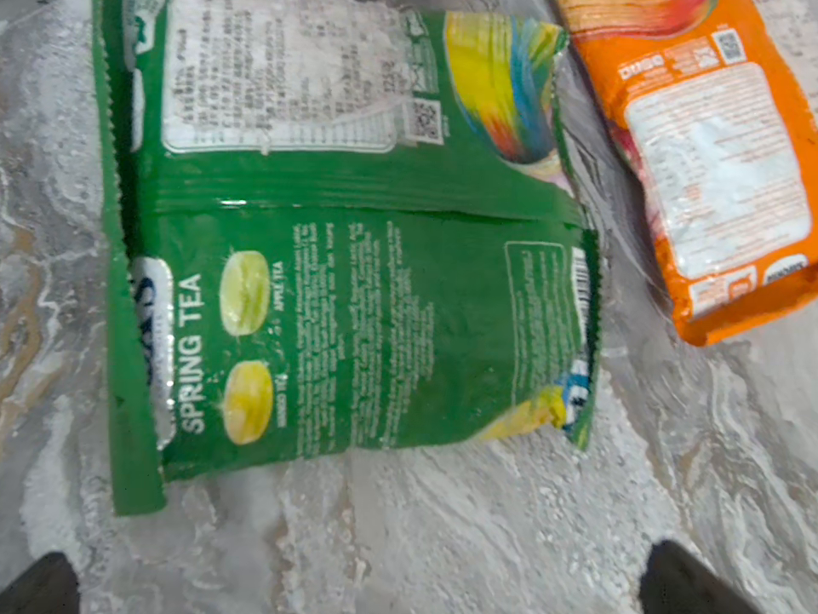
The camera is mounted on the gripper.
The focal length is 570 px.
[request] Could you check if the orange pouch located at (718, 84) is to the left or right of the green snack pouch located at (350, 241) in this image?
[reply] Right.
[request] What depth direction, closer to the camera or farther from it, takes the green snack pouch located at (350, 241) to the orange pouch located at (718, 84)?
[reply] Farther.
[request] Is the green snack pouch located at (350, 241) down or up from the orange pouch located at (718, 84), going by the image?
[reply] Down.
